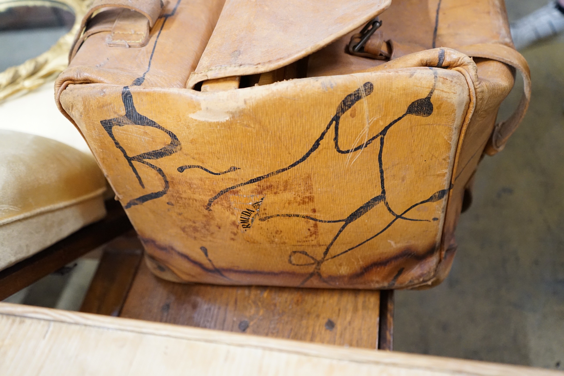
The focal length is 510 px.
How far is the leather handle at (525, 97) from where the picture was taken?
Somewhere near 53.8cm.
i need the depth for the spot at (252, 109)
42.3cm.
Looking at this photo, what's the depth of the metal buckle?
Around 50.8cm.
Would the bag side panel be more than 30cm from the camera in this shot?
yes
